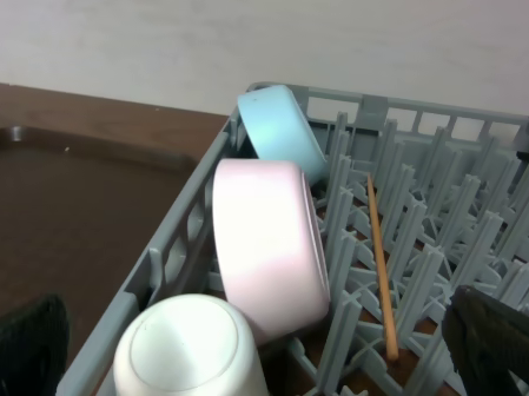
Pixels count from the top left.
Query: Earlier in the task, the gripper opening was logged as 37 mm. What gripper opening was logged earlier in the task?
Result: The gripper opening was logged as 37 mm.
Query: What is the fingertip distance to the cup at (189, 349)? No need to be exact.
Result: 7 centimeters
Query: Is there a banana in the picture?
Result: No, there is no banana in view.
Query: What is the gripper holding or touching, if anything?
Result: Nothing that can be seen.
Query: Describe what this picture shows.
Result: A grey plastic rack with upright prongs holds a row of white, pale pink and light blue cup-like items and a thin wooden stick, with a dark brown tray to the left.
